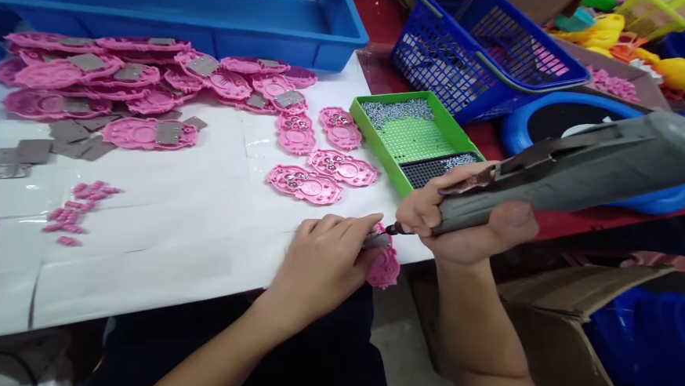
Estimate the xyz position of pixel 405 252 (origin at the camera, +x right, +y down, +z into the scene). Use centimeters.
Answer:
(7.9, 9.9, 32.6)

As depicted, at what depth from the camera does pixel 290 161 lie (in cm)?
31.7

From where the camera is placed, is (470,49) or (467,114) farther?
(467,114)

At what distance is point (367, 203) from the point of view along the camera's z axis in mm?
325

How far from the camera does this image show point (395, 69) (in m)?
0.462

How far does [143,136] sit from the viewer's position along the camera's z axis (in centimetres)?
27.4

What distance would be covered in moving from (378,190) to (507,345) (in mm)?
255

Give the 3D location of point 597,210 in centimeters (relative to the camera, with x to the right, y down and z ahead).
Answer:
(43.6, 3.8, 46.6)

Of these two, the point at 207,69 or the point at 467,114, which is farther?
the point at 467,114

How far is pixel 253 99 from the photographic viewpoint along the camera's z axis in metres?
0.328

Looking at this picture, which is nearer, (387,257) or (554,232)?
(387,257)

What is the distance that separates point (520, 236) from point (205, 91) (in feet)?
1.300

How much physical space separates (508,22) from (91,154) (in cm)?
65.4

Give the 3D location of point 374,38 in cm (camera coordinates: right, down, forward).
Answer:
(6.4, -41.4, 49.0)

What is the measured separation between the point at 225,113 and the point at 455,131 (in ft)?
1.114

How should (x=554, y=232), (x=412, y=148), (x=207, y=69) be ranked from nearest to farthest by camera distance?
(x=207, y=69), (x=412, y=148), (x=554, y=232)

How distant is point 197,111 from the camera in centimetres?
30.9

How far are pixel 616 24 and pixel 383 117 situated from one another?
75.7 cm

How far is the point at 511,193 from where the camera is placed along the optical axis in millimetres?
143

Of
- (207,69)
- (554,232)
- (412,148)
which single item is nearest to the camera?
(207,69)

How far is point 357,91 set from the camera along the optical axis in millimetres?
414

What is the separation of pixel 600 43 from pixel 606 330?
0.871 meters

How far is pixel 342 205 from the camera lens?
314 millimetres
